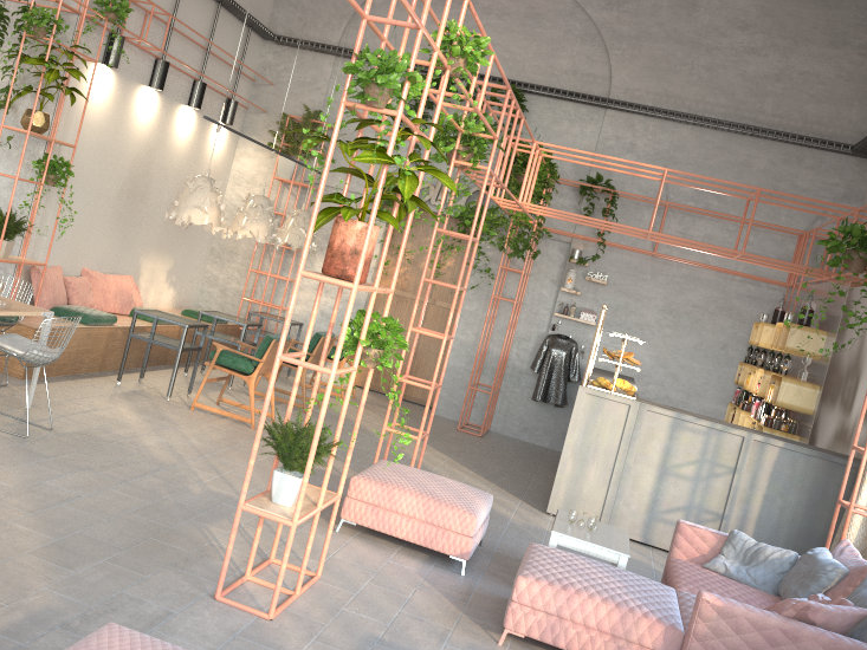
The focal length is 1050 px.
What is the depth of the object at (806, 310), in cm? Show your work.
Endpoints: (809, 291), (806, 326)
Real size ≈ 36.6 cm
Size in pixels = √((809 − 806)² + (326 − 291)²) = 35 px
Distance = focal length × real size / size in pixels = 1050 × 36.6 / 35 = 1098.0 cm
